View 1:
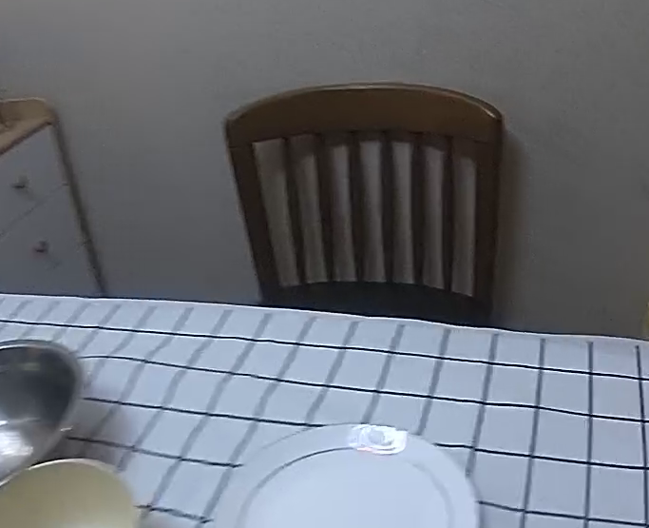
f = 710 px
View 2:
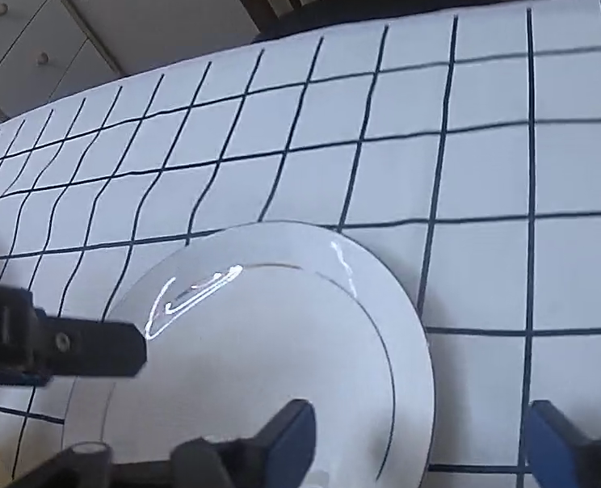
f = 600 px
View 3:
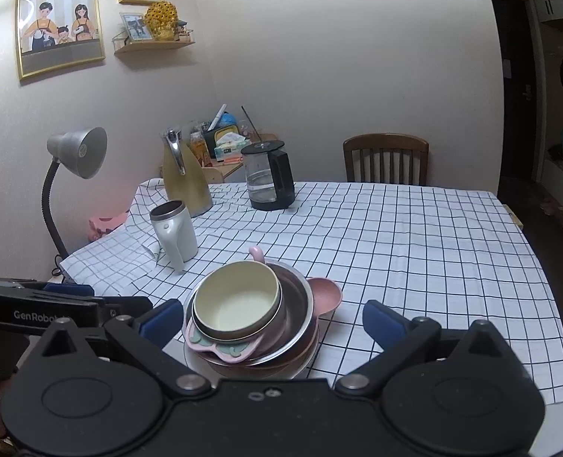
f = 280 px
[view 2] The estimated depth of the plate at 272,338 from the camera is 23.3 centimeters.
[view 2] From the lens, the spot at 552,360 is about 18.1 centimeters away.
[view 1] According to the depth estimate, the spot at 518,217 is 117.5 centimeters from the camera.
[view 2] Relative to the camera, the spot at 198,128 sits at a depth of 33.3 centimeters.
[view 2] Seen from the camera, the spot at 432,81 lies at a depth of 27.6 centimeters.
